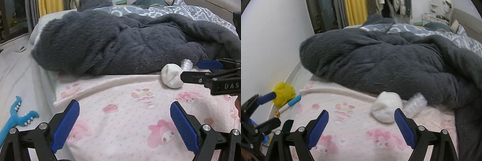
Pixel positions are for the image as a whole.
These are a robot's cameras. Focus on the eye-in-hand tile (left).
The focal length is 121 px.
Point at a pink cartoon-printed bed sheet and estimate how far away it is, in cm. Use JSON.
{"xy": [125, 127], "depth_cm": 19.3}
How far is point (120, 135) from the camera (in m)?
0.180
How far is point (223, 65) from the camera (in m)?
0.181
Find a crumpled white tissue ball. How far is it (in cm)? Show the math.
Location: (171, 75)
Opposite edges: (171, 63), (172, 88)
Size in the image = sqrt((172 - 171)^2 + (88 - 63)^2) = 25 px
Real size: about 6.2 cm
Distance from the camera = focal length * real size / size in the image = 121 * 6.2 / 25 = 30.0 cm
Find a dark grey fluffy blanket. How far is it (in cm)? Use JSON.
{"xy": [125, 44], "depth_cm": 30.8}
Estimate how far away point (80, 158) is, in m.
0.160
